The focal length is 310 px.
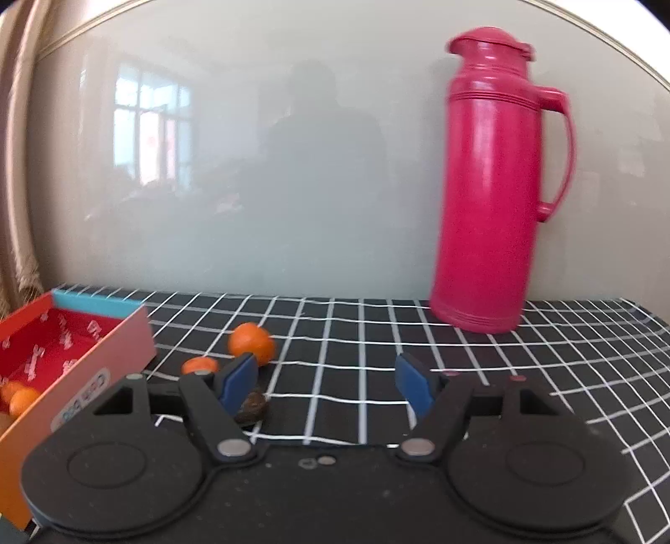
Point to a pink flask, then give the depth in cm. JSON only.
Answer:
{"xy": [498, 184], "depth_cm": 29.1}

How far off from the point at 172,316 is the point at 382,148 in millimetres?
354

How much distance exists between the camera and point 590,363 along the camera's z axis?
0.833 feet

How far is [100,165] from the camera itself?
1.347 ft

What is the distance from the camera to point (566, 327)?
33.6 centimetres

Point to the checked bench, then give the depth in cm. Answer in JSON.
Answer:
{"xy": [335, 335], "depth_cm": 33.5}

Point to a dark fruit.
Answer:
(251, 408)

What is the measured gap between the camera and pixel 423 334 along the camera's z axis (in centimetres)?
33.6

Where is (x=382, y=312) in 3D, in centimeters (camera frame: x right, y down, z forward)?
(6.9, 3.5, 38.9)

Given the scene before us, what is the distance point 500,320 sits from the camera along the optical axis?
331 millimetres

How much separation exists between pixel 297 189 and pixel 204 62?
0.844 feet

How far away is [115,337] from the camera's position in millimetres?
210

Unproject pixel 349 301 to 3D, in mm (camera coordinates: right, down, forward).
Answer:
(29, 23, 420)

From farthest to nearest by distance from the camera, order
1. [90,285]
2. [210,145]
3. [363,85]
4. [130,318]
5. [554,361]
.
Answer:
[90,285] > [210,145] > [363,85] > [554,361] > [130,318]

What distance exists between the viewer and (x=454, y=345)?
0.313 meters

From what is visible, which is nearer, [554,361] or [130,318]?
[130,318]

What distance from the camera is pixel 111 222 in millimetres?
445

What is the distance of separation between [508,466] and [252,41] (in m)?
0.510

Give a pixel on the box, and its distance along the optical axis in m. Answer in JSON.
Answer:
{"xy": [101, 356], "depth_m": 0.190}

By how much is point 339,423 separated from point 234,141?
0.384 metres

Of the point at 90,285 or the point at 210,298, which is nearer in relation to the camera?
the point at 210,298
